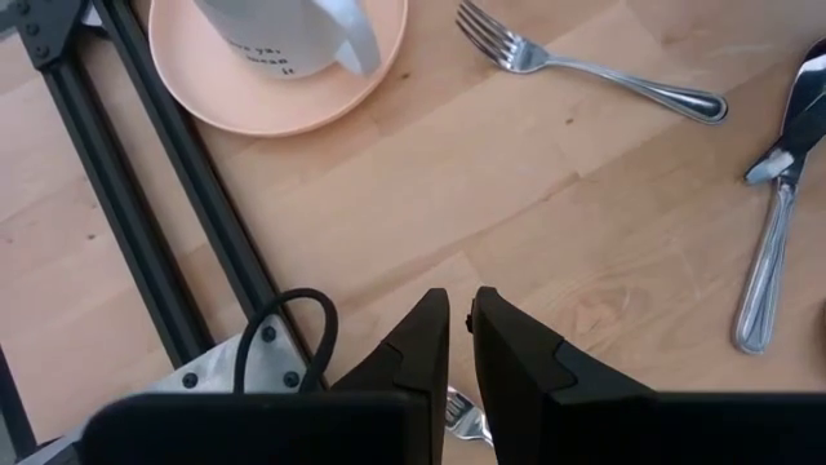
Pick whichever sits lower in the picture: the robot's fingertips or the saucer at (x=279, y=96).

the robot's fingertips

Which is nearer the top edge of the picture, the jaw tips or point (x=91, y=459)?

the jaw tips

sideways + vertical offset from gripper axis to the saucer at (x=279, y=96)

4.3 inches to the left and 1.9 inches up

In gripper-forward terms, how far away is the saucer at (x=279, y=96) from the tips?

8.4 inches

